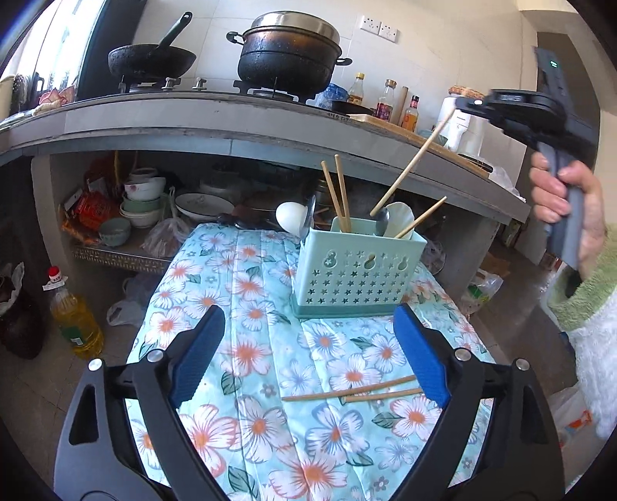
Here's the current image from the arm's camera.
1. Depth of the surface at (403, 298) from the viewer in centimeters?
Roughly 41.5 centimeters from the viewpoint.
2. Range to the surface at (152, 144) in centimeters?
Estimated at 37.0 centimeters.
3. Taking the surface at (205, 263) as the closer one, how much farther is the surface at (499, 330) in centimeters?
Around 78.6 centimeters, I think.
